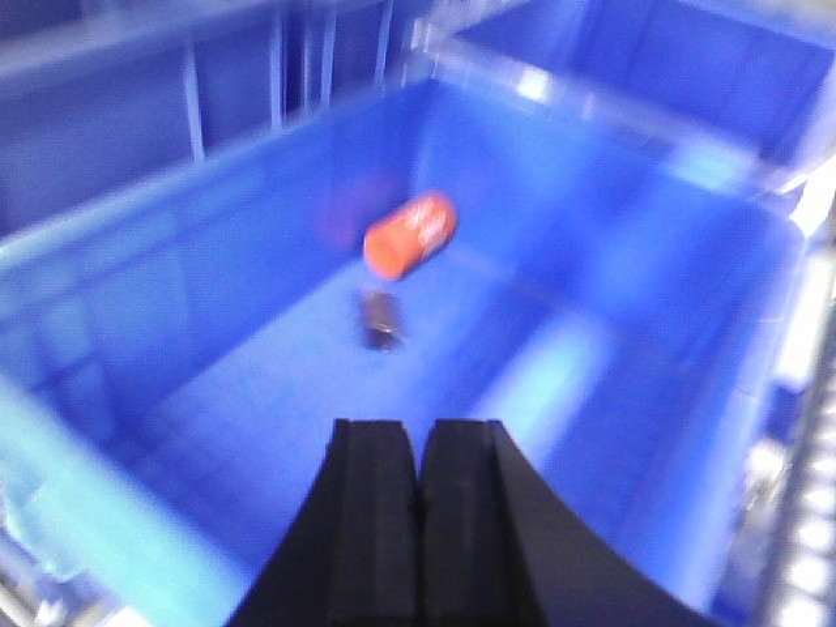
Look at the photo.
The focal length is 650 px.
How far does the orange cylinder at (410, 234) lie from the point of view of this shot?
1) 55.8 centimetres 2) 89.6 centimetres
1
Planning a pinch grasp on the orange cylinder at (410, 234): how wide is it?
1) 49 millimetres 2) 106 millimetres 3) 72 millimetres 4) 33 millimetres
1
